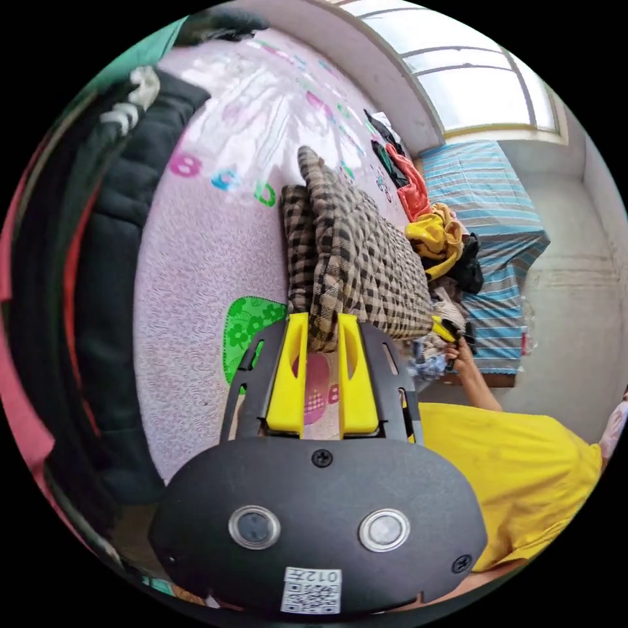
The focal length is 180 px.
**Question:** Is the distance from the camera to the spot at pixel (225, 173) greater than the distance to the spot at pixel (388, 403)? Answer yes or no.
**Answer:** yes

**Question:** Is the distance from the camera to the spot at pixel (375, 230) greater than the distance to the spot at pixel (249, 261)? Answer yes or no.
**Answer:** yes

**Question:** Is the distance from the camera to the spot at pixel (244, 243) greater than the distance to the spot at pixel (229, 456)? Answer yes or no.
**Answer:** yes

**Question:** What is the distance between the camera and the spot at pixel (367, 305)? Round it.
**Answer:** about 21 cm

